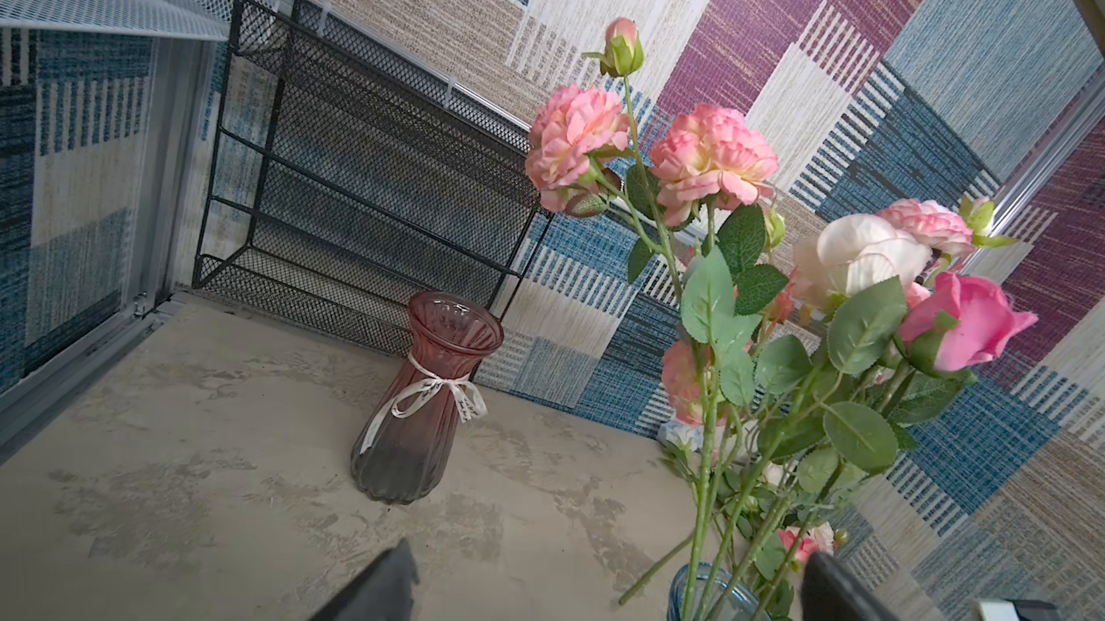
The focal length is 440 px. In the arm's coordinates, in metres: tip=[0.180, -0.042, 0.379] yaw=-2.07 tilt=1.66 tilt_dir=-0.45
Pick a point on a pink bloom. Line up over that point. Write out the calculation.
Pink bloom: pixel (972, 299)
Spot straight below the gripper: below the picture
Error right in the picture ~ 0.180 m
Error up in the picture ~ 0.165 m
Picture right, in the arm's axes = (cos(yaw), sin(yaw)) = (cos(-2.07), sin(-2.07)) = (-0.479, -0.878)
Picture up, in the arm's axes = (-sin(yaw), cos(yaw)) = (0.878, -0.479)
Move = error right * picture right + error up * picture up = 0.180 * (-0.479, -0.878) + 0.165 * (0.878, -0.479) = (0.059, -0.237) m
Target = tip + move = (0.180, -0.042) + (0.059, -0.237) = (0.239, -0.279) m
Distance to move = sqrt(0.059**2 + (-0.237)**2) = 0.244 m
Lined up before the move (within 0.02 m)? 0.244 >= 0.02, so no
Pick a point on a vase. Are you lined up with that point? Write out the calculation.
Vase: pixel (402, 448)
Spot straight below the gripper: below the picture
Error right in the picture ~ -0.091 m
Error up in the picture ~ 0.327 m
Picture right, in the arm's axes = (cos(yaw), sin(yaw)) = (cos(-2.07), sin(-2.07)) = (-0.479, -0.878)
Picture up, in the arm's axes = (-sin(yaw), cos(yaw)) = (0.878, -0.479)
Move = error right * picture right + error up * picture up = -0.091 * (-0.479, -0.878) + 0.327 * (0.878, -0.479) = (0.331, -0.077) m
Target = tip + move = (0.180, -0.042) + (0.331, -0.077) = (0.511, -0.119) m
Distance to move = sqrt(0.331**2 + (-0.077)**2) = 0.340 m
Lined up (within 0.02 m)? 0.340 >= 0.02, so no
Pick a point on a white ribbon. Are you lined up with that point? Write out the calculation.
White ribbon: pixel (472, 407)
Spot straight below the gripper: below the picture
Error right in the picture ~ -0.045 m
Error up in the picture ~ 0.337 m
Picture right, in the arm's axes = (cos(yaw), sin(yaw)) = (cos(-2.07), sin(-2.07)) = (-0.479, -0.878)
Picture up, in the arm's axes = (-sin(yaw), cos(yaw)) = (0.878, -0.479)
Move = error right * picture right + error up * picture up = -0.045 * (-0.479, -0.878) + 0.337 * (0.878, -0.479) = (0.317, -0.122) m
Target = tip + move = (0.180, -0.042) + (0.317, -0.122) = (0.497, -0.164) m
Distance to move = sqrt(0.317**2 + (-0.122)**2) = 0.340 m
Lined up (within 0.02 m)? 0.340 >= 0.02, so no
